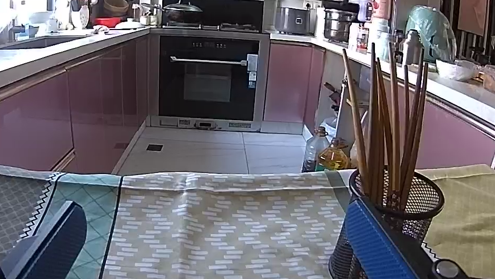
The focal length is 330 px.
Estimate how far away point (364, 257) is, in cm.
8.9
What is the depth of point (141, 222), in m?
0.326
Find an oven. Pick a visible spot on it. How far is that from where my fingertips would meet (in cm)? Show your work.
Where the fingertips would meet: at (214, 194), depth ≈ 13.1 cm
Oven: at (208, 81), depth ≈ 246.8 cm
Forward = object depth − fingertip depth = 246.8 − 13.1 = 233.7 cm
Right of the fingertips ≈ -5.0 cm
Down from the fingertips ≈ -25.3 cm
Straight-line distance = √(forward² + right² + down²) = √(233.7² + (-5.0)² + (-25.3)²) = 235.1 cm
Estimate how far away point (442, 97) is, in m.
0.823
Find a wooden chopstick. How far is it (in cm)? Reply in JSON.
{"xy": [360, 152], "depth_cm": 27.3}
